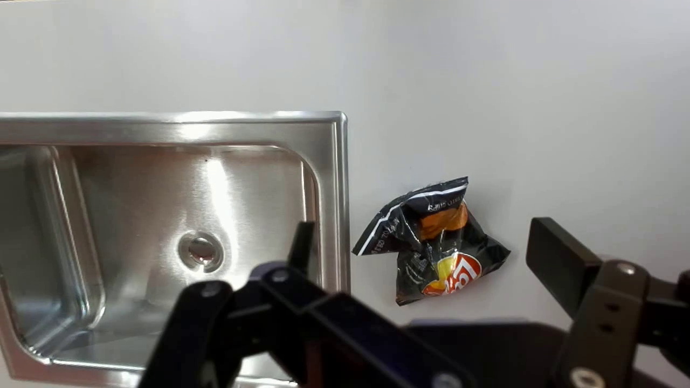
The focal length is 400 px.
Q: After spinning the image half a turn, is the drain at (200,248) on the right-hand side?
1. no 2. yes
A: 2
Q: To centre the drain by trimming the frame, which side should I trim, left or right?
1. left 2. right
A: 2
